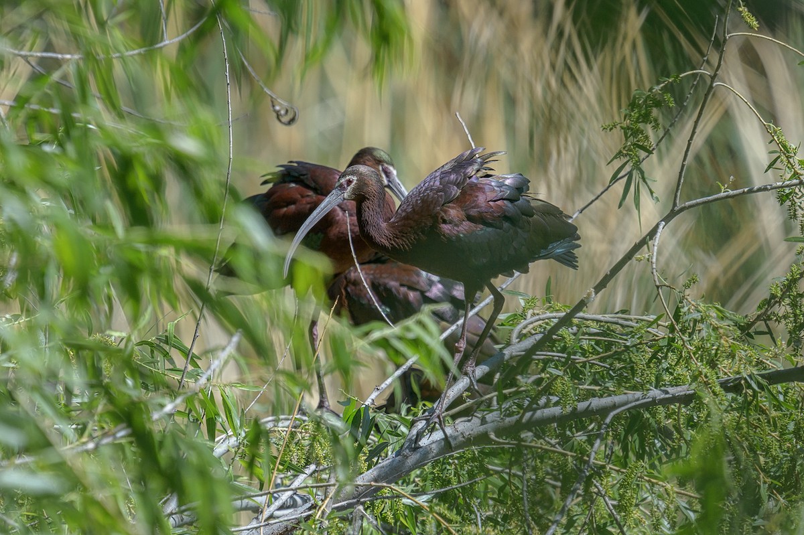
Looking at this photo, what's the depth of the white-faced ibis @ <458, 227>?
(A) 1.53 m
(B) 2.49 m
A
